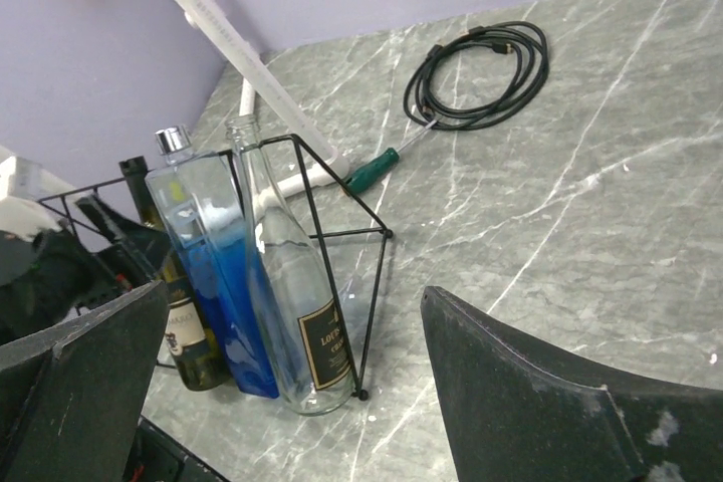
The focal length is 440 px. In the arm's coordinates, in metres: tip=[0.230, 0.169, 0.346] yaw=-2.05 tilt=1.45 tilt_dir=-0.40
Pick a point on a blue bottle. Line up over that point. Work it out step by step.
Blue bottle: at (193, 190)
Spot straight below the gripper: (509, 425)
Gap right in the picture: about -0.204 m
Gap up in the picture: about 0.204 m
Picture right, in the arm's axes = (cos(yaw), sin(yaw)) = (cos(-2.05), sin(-2.05)) = (-0.461, -0.887)
Picture up, in the arm's axes = (-sin(yaw), cos(yaw)) = (0.887, -0.461)
Move = gap right * picture right + gap up * picture up = -0.204 * (-0.461, -0.887) + 0.204 * (0.887, -0.461) = (0.275, 0.087) m
Target = tip + move = (0.230, 0.169) + (0.275, 0.087) = (0.505, 0.256) m
Length of the move = sqrt(0.275^2 + 0.087^2) = 0.288 m
Lined up before the move (within 0.02 m)? 0.288 >= 0.02, so no
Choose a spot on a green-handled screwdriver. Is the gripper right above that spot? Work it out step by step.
Green-handled screwdriver: at (368, 175)
Spot straight below the gripper: (509, 425)
Gap right in the picture: about -0.102 m
Gap up in the picture: about 0.313 m
Picture right, in the arm's axes = (cos(yaw), sin(yaw)) = (cos(-2.05), sin(-2.05)) = (-0.461, -0.887)
Picture up, in the arm's axes = (-sin(yaw), cos(yaw)) = (0.887, -0.461)
Move = gap right * picture right + gap up * picture up = -0.102 * (-0.461, -0.887) + 0.313 * (0.887, -0.461) = (0.325, -0.054) m
Target = tip + move = (0.230, 0.169) + (0.325, -0.054) = (0.555, 0.115) m
Length of the move = sqrt(0.325^2 + (-0.054)^2) = 0.329 m
Lined up (within 0.02 m)? 0.329 >= 0.02, so no
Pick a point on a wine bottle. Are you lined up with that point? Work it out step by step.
Wine bottle: at (296, 310)
Spot straight below the gripper: (509, 425)
Gap right in the picture: about -0.142 m
Gap up in the picture: about 0.096 m
Picture right, in the arm's axes = (cos(yaw), sin(yaw)) = (cos(-2.05), sin(-2.05)) = (-0.461, -0.887)
Picture up, in the arm's axes = (-sin(yaw), cos(yaw)) = (0.887, -0.461)
Move = gap right * picture right + gap up * picture up = -0.142 * (-0.461, -0.887) + 0.096 * (0.887, -0.461) = (0.151, 0.082) m
Target = tip + move = (0.230, 0.169) + (0.151, 0.082) = (0.381, 0.251) m
Length of the move = sqrt(0.151^2 + 0.082^2) = 0.172 m
Lined up (within 0.02 m)? 0.172 >= 0.02, so no
